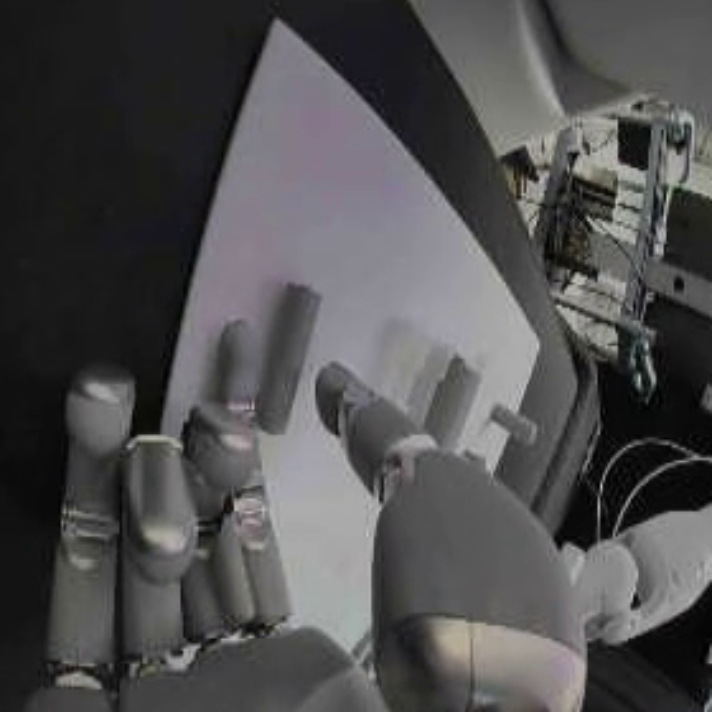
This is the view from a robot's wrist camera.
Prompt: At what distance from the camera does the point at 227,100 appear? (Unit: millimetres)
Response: Around 111 millimetres.

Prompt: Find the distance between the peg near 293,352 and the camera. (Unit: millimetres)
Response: 134 millimetres, roughly.

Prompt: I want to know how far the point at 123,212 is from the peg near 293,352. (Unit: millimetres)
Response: It comes to 76 millimetres.

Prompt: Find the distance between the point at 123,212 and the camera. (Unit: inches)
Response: 3.8 inches.

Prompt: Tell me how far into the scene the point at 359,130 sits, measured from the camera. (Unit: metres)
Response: 0.147 metres, roughly.

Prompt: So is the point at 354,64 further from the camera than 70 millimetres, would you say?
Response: Yep

